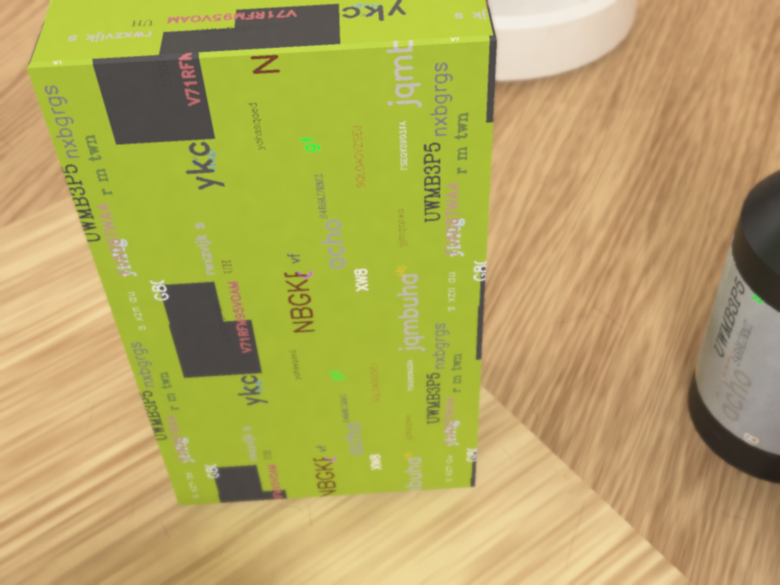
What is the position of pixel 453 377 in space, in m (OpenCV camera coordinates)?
(0.018, 0.024, 0.279)

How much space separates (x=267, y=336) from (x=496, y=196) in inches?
7.13

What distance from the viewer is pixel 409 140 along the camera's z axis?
0.218m

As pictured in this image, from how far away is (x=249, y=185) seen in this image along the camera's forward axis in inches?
8.86

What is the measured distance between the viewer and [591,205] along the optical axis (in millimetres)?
412

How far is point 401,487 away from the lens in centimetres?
31.7

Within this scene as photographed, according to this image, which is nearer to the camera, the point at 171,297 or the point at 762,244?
the point at 171,297

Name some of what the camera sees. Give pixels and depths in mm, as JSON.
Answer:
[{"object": "box", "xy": [286, 229], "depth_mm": 235}]

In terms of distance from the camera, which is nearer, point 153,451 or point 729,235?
point 153,451

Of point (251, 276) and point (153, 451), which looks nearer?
point (251, 276)

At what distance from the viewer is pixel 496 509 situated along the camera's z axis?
314 millimetres

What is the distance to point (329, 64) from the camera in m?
0.203

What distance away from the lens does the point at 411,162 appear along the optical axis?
0.730 ft

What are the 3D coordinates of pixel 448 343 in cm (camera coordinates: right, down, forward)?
(1.6, 1.4, 26.8)

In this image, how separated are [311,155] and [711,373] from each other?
0.525 feet

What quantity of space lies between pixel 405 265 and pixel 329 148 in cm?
4.1

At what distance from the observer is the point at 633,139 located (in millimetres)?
441

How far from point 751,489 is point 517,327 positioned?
98 millimetres
